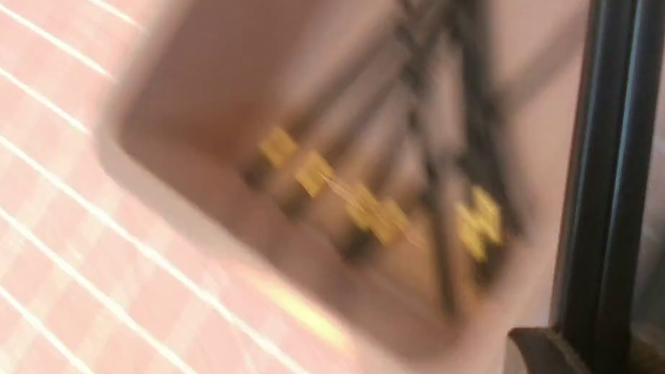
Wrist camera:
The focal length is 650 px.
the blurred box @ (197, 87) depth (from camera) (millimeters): 385
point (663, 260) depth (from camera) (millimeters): 306
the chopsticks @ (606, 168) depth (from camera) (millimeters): 100
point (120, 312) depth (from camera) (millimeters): 386
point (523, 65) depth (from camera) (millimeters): 355
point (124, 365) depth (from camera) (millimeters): 376
